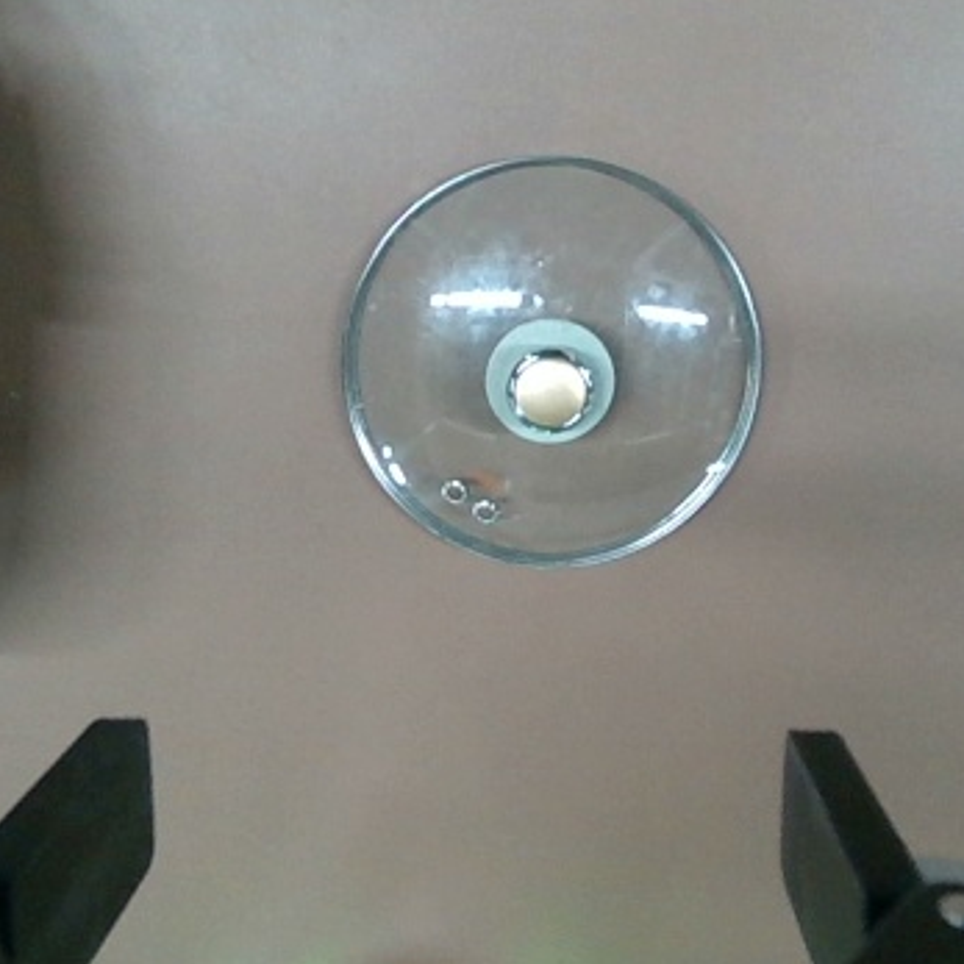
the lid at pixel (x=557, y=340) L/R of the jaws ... Right
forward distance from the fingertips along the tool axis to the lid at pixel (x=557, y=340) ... 421 mm
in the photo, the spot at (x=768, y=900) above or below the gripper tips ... Below
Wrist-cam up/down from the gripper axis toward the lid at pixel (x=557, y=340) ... Up
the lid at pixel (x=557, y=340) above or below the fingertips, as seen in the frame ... Above
